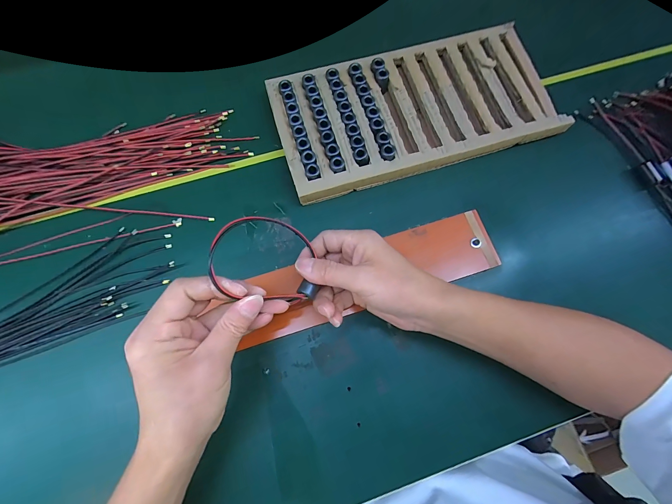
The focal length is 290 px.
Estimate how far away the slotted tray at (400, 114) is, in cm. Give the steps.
Edge pixels: (280, 145), (538, 73)
Physical size: about 34.7 cm
Apparent size = sqrt((538 - 280)^2 + (145 - 73)^2) = 268 px
Distance = focal length * physical size / apparent size = 290 * 34.7 / 268 = 37.5 cm
